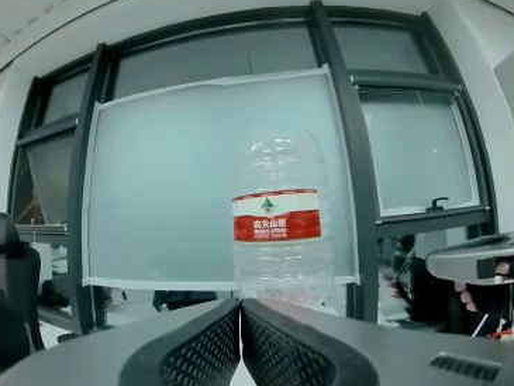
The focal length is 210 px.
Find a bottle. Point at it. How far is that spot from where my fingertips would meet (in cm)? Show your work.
Where the fingertips would meet: at (250, 293), depth ≈ 11.0 cm
Bottle: at (282, 223), depth ≈ 40.4 cm
Forward = object depth - fingertip depth = 40.4 - 11.0 = 29.4 cm
Right of the fingertips ≈ 8.1 cm
Down from the fingertips ≈ 0.0 cm
Straight-line distance = √(forward² + right² + down²) = √(29.4² + 8.1² + 0.0²) = 30.5 cm
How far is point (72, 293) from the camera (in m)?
1.068
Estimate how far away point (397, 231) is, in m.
0.889
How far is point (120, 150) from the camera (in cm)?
124.4
